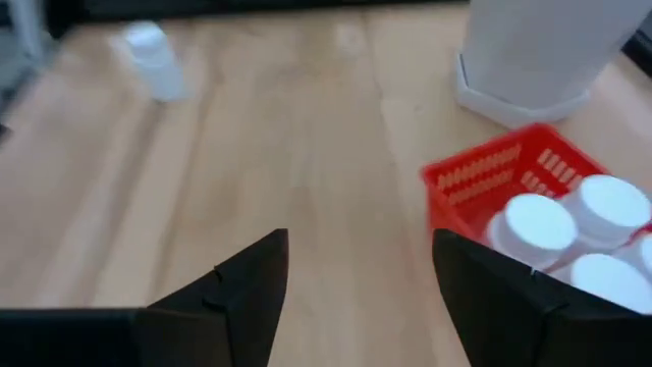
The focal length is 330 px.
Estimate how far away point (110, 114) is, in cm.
36.0
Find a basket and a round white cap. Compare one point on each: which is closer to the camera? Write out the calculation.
Basket: pixel (528, 162), depth ≈ 25.7 cm
Round white cap: pixel (533, 233), depth ≈ 17.2 cm
Compare the depths: 17.2 < 25.7
Closer to the camera: round white cap
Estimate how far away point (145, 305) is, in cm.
23.1
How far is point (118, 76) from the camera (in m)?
0.41
